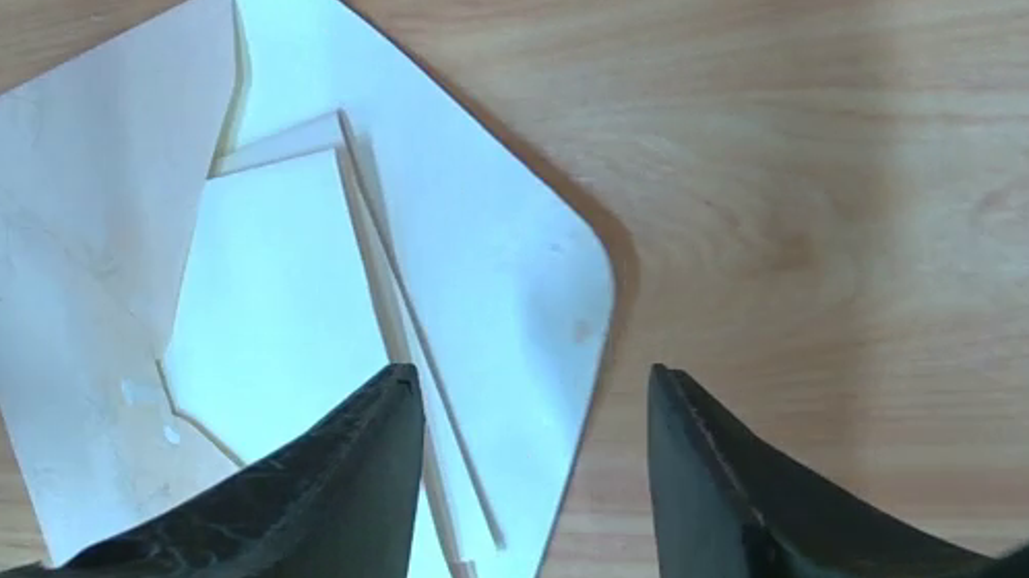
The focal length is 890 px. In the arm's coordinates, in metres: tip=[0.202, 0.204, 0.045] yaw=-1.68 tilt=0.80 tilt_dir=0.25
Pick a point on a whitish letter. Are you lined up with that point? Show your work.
Whitish letter: pixel (269, 294)
Spot straight below the gripper: (561, 356)
Offset right in the image ≈ -0.068 m
Offset up in the image ≈ 0.010 m
Image right, in the arm's axes = (cos(yaw), sin(yaw)) = (cos(-1.68), sin(-1.68)) = (-0.109, -0.994)
Image up, in the arm's axes = (-sin(yaw), cos(yaw)) = (0.994, -0.109)
Move = offset right × image right + offset up × image up = -0.068 × (-0.109, -0.994) + 0.010 × (0.994, -0.109) = (0.017, 0.067) m
New position = tip + move = (0.202, 0.204) + (0.017, 0.067) = (0.219, 0.271) m
Length of the move = √(0.017² + 0.067²) = 0.069 m
Lined up (within 0.02 m)? 0.069 ≥ 0.02, so no
